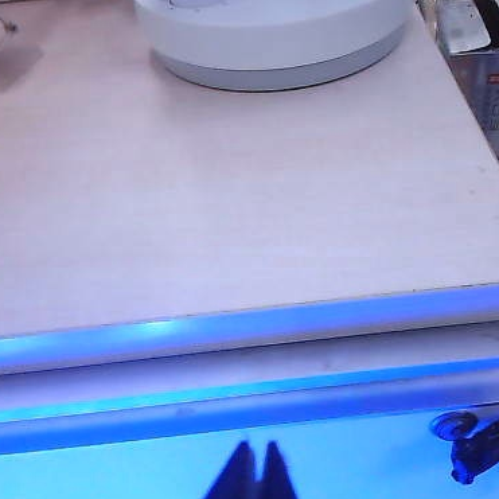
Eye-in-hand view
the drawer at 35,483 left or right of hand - left
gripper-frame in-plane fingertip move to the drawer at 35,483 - left: 132 mm, down: 193 mm
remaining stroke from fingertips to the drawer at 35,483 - 125 mm
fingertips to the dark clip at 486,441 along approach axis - 133 mm
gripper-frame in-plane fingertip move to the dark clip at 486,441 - right: 89 mm, down: 165 mm
